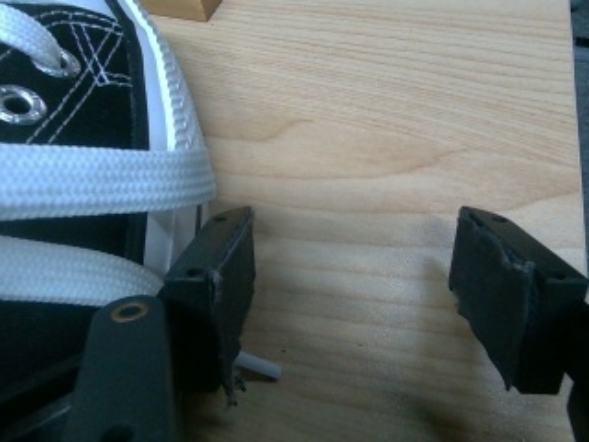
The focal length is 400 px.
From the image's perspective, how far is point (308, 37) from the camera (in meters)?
0.17

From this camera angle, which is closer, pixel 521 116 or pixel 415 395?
pixel 415 395

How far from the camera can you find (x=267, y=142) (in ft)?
0.45

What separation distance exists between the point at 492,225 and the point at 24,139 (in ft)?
0.32

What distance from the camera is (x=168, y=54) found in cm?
12.1

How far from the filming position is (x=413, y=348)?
0.10 metres

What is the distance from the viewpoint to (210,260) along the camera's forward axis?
71 mm

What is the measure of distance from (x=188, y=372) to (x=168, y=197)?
0.113 feet

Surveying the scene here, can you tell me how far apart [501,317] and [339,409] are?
4.5 centimetres

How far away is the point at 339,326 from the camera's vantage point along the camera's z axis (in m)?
0.10

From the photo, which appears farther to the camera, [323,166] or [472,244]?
[323,166]

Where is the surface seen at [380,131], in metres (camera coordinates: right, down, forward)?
(0.030, -0.031, 0.137)

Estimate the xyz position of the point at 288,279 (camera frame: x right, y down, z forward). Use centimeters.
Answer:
(-0.2, 1.6, 11.3)

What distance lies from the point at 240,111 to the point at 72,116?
0.07 meters

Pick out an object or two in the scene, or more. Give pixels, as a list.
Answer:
- sneaker (26,139)

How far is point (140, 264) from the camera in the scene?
84mm

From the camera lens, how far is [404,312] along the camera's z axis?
0.10m

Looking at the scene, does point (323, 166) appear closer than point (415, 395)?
No
